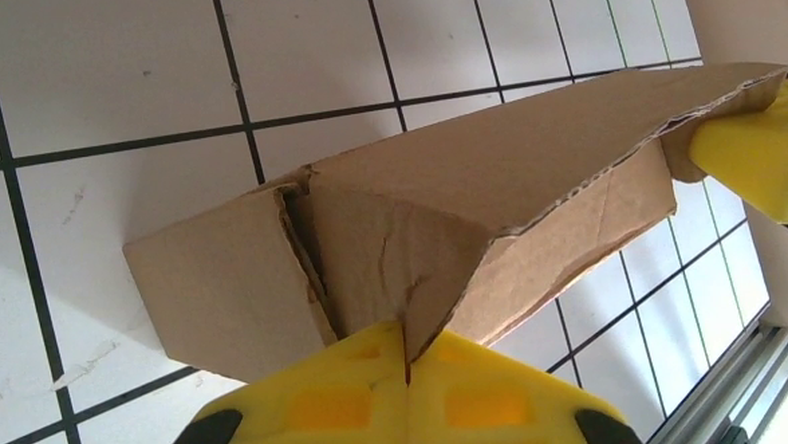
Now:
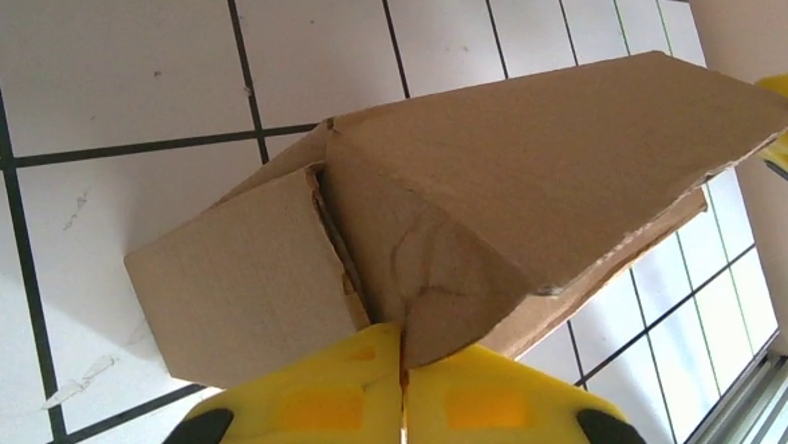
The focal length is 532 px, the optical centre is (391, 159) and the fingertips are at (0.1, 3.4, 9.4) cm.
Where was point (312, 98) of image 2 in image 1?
[298, 91]
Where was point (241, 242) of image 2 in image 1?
[223, 247]
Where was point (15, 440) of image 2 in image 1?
[27, 419]
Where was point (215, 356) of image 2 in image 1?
[206, 344]
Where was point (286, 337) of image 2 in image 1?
[263, 333]
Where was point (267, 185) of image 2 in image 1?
[242, 200]
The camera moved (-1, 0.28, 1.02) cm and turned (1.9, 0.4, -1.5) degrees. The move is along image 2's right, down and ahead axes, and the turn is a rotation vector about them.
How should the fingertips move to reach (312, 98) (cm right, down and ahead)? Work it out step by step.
Same point in image 1: (298, 91)
Lens distortion: small
Corrected for the turn = (298, 91) rotated by (-1.9, -0.4, 1.5) degrees = (296, 106)
Shift in x = 296 - 312 = -16 px
Pixels from centre = 296 - 391 = -95 px
Depth = (focal length × move right - pixels from centre × move ahead) / shift = (532 × (-1) - (-95) × 1.02) / (-16) = (-532 - (-96.9)) / (-16) = -435.1 / (-16) = 27.2 cm
Right of the camera = (x - centre x) × depth / focal length = (312 - 391) × 27.2 / 532 = -4.0 cm
Down from the camera = (y - centre y) × depth / focal length = (98 - 159) × 27.2 / 532 = -3.1 cm
From the fingertips = (right, down, depth) - fingertips = (-4.0, -3.1, 27.2) - (0.1, 3.4, 9.4) = (-4.1, -6.5, 17.8) cm
Between the fingers? no
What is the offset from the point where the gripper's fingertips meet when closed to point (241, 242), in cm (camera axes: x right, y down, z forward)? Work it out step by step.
Same point in image 1: (223, 247)
Lens distortion: small
Corrected for the turn = (223, 247) rotated by (-1.9, -0.4, 1.5) degrees = (215, 261)
Shift in x = 215 - 241 = -26 px
Pixels from centre = 215 - 391 = -176 px
Depth = (focal length × move right - pixels from centre × move ahead) / shift = (532 × (-1) - (-176) × 1.02) / (-26) = (-532 - (-179.52)) / (-26) = -352.48 / (-26) = 13.6 cm
Right of the camera = (x - centre x) × depth / focal length = (241 - 391) × 13.6 / 532 = -3.8 cm
Down from the camera = (y - centre y) × depth / focal length = (242 - 159) × 13.6 / 532 = 2.1 cm
From the fingertips = (right, down, depth) - fingertips = (-3.8, 2.1, 13.6) - (0.1, 3.4, 9.4) = (-3.9, -1.3, 4.2) cm
Between the fingers? no
